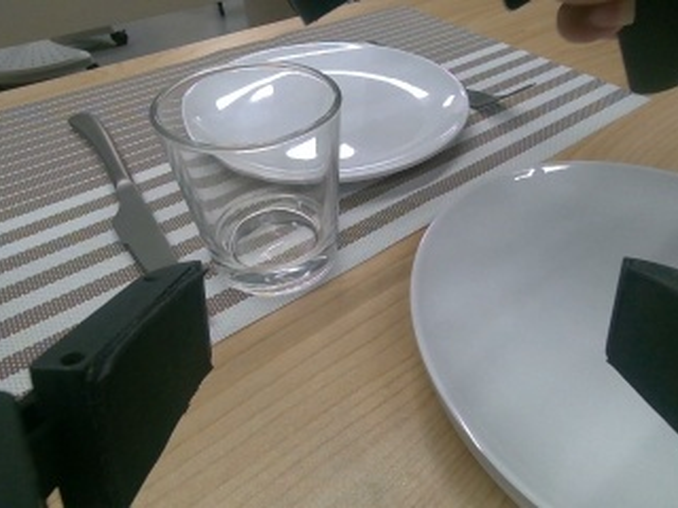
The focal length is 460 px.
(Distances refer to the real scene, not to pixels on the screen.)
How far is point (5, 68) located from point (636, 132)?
1982mm

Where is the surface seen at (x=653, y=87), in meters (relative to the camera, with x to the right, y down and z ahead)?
(0.138, -0.073, 0.193)

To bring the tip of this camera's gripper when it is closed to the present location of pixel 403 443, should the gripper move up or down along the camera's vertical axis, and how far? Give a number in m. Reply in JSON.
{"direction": "down", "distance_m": 0.062}

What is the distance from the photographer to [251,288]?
8.50 inches

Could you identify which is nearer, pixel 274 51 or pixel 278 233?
pixel 278 233

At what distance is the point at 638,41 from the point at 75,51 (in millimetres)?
1963

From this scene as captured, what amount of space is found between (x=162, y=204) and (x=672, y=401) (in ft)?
0.849

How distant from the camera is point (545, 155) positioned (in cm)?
29.5

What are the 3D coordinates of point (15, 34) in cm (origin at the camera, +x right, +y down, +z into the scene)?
(-81.9, -55.7, 120.1)

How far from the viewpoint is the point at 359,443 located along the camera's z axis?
168mm

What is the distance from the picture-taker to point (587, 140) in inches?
12.01

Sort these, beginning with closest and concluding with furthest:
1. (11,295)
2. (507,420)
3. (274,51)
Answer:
(507,420) → (11,295) → (274,51)

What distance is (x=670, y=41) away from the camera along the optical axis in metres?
0.176

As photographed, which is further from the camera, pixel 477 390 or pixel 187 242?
pixel 187 242

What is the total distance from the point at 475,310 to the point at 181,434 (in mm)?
129

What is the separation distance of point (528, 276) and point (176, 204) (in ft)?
0.648

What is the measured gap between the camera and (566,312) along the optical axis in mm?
204

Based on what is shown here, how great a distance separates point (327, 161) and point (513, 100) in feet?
0.758

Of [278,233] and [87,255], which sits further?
[87,255]

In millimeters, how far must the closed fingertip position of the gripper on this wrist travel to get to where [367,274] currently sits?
114

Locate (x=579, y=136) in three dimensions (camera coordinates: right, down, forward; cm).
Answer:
(16.7, -8.2, 31.0)

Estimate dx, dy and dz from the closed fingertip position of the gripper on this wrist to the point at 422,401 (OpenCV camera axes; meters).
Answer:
(0.018, 0.050, 0.066)

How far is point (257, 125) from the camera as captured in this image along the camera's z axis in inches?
8.34

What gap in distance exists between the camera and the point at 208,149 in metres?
0.162

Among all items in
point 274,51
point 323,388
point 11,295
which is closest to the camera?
point 323,388

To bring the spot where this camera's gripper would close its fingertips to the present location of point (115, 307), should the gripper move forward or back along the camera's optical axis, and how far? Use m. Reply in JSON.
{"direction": "back", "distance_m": 0.041}

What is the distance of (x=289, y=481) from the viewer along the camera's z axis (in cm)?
16.0
